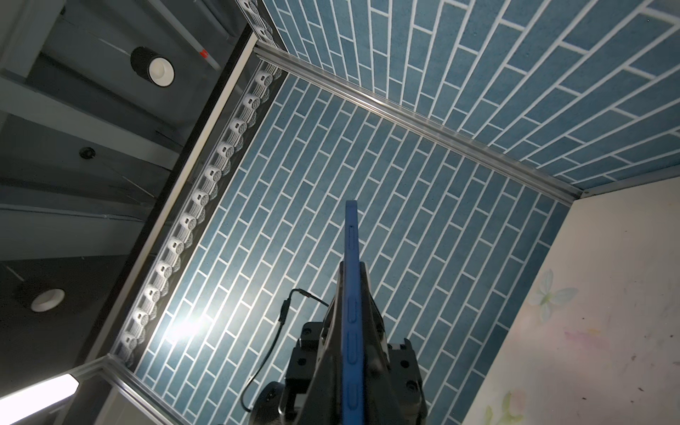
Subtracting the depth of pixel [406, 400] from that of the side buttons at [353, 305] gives -0.05 m.
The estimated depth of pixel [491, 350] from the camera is 0.59 m.
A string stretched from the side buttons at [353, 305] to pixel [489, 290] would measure 0.63 m.
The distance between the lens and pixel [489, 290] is 0.60 m.
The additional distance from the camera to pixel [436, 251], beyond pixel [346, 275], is 0.52 m.
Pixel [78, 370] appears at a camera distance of 0.66 m.
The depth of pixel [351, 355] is 0.08 m.
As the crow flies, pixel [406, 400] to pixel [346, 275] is 0.09 m.
